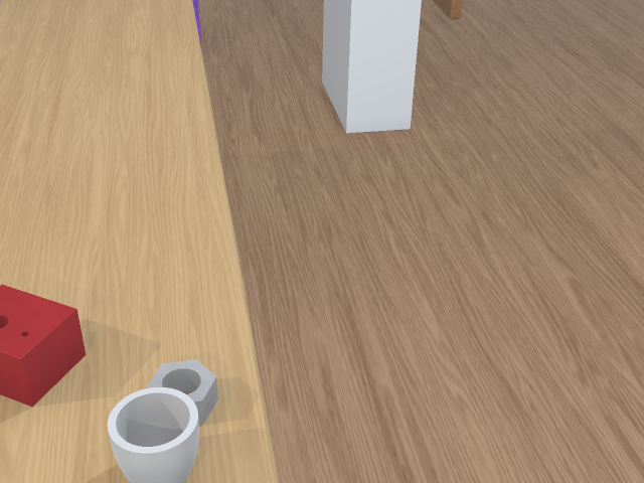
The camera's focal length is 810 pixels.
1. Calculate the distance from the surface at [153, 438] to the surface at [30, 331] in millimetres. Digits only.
110
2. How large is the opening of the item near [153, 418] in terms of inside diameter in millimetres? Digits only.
41
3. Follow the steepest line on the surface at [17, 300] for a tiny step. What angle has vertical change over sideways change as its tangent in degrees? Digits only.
0
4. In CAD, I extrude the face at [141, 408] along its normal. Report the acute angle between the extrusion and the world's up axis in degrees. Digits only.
88
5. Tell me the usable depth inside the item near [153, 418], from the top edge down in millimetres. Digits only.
36
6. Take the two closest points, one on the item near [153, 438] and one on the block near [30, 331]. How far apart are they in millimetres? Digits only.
79
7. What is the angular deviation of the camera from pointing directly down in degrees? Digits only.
56
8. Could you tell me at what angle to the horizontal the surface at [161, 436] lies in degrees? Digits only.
74
